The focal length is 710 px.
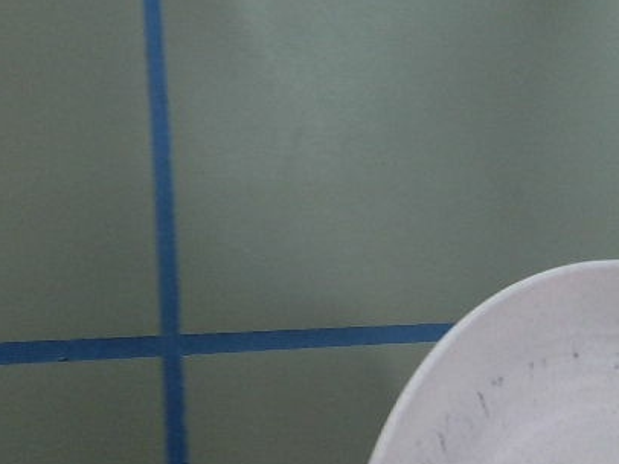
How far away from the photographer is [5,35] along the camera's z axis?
368 mm

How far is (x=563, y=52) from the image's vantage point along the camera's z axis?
1.692 ft

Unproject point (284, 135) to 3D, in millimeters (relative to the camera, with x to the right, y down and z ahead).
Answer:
(-14, -54, 404)

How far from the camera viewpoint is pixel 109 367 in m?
0.318

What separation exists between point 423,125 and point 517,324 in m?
0.247

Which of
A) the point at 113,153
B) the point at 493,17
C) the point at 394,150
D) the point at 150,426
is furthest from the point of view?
the point at 493,17

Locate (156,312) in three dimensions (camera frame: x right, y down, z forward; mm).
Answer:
(-73, 38, 336)

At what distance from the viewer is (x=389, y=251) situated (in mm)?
396

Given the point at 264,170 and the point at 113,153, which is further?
the point at 264,170

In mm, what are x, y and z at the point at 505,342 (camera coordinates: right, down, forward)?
(59, 33, 213)

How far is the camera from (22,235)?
0.329 metres

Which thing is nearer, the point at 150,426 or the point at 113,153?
the point at 150,426

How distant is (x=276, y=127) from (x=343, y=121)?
0.141 ft

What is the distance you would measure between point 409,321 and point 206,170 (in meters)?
0.135

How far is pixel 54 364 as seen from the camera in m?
0.310

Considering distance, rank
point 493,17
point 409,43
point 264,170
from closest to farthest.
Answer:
1. point 264,170
2. point 409,43
3. point 493,17

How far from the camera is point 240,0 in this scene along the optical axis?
432 mm

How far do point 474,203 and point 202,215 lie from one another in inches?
6.63

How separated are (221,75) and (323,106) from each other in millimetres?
62

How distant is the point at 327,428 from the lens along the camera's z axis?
0.342 metres

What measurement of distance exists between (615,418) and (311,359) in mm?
159

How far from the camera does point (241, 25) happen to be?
1.395 feet

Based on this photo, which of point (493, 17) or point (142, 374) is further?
point (493, 17)
